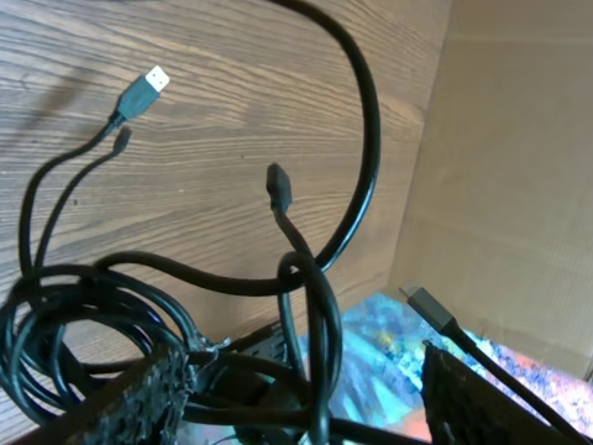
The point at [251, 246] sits 0.540 m from the camera.
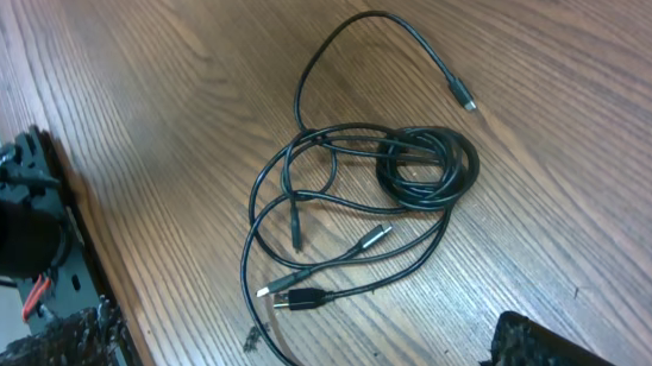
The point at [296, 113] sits 0.371 m from the camera.
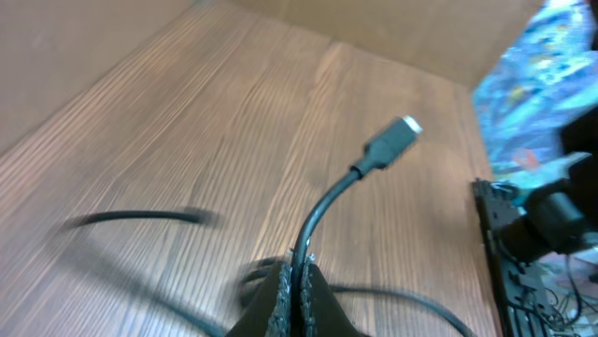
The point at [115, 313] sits 0.333 m from the camera.
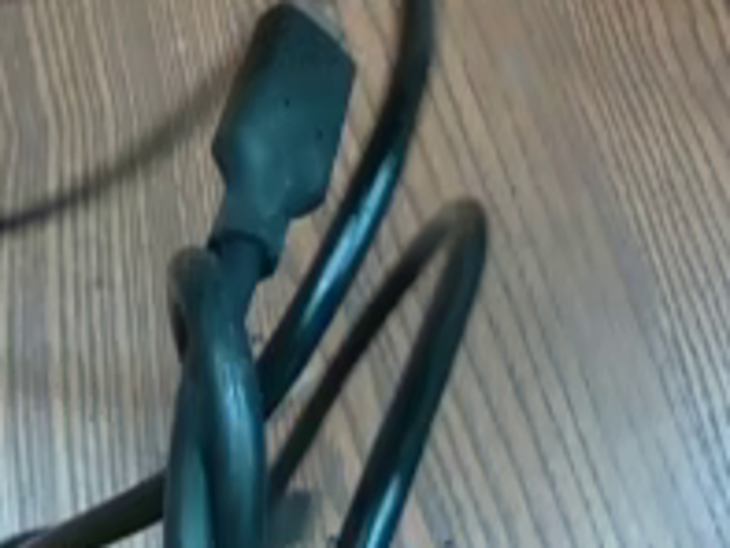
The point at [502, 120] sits 0.428 m from the camera.
